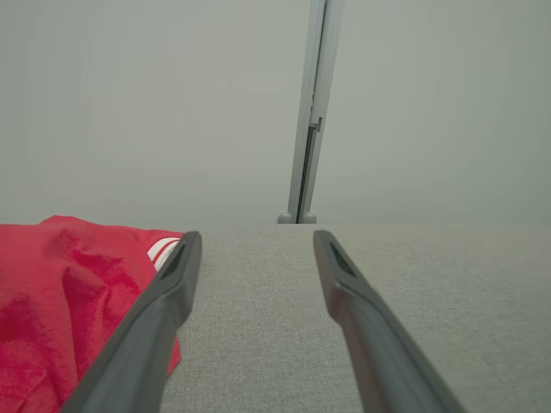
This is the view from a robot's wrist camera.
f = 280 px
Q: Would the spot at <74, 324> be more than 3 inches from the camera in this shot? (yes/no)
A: Yes
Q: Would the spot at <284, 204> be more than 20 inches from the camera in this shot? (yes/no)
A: Yes
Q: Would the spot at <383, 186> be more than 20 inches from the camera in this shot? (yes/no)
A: Yes
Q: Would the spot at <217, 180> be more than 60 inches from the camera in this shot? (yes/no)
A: No
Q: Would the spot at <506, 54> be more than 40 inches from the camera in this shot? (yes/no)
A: No
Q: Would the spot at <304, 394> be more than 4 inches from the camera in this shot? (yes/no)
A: Yes
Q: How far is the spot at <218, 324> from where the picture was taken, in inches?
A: 9.7 inches
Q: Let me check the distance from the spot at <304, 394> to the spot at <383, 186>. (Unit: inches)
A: 27.6 inches
